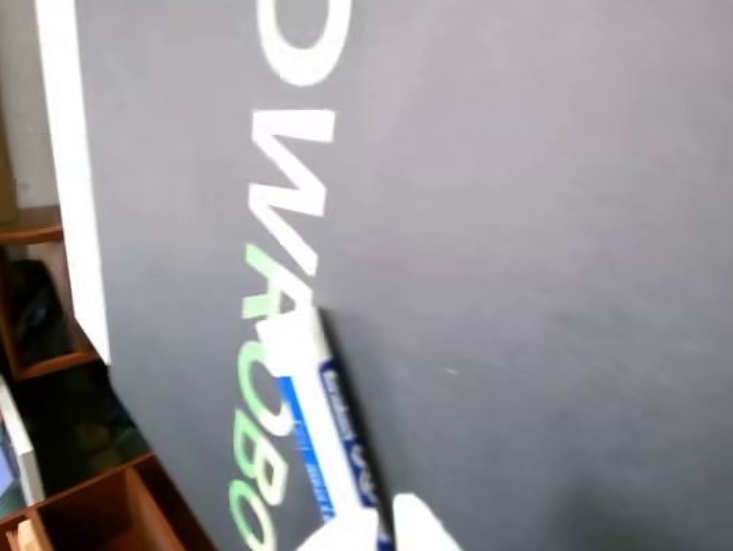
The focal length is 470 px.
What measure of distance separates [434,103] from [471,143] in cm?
1.3

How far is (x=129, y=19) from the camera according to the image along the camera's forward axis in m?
0.21

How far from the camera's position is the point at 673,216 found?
7.9 cm

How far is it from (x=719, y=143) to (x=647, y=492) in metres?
0.06

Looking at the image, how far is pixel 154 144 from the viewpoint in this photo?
21.8cm

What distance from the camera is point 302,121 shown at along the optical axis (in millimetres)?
141

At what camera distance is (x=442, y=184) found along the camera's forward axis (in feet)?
0.36

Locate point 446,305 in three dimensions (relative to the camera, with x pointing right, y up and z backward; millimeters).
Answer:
(20, -7, -116)

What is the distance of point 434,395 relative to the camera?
12.5 cm

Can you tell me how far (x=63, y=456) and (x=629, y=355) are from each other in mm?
2254

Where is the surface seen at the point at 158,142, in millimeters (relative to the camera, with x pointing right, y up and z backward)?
(-93, 59, -215)

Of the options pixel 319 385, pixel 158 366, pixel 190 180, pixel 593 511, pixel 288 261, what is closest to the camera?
pixel 593 511

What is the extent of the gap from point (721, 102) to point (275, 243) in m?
0.13

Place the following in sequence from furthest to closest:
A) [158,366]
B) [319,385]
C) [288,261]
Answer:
1. [158,366]
2. [288,261]
3. [319,385]

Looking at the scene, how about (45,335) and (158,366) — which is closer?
(158,366)

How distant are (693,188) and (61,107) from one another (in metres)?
0.35

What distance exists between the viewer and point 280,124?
0.489 ft

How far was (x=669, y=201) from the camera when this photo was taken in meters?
0.08

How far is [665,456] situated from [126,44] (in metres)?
0.25

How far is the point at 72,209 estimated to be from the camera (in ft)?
1.13

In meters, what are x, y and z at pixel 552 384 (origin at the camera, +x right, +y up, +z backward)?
(0.039, -0.023, -0.100)

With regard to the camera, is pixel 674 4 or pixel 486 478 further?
pixel 486 478

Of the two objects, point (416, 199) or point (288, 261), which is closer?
point (416, 199)
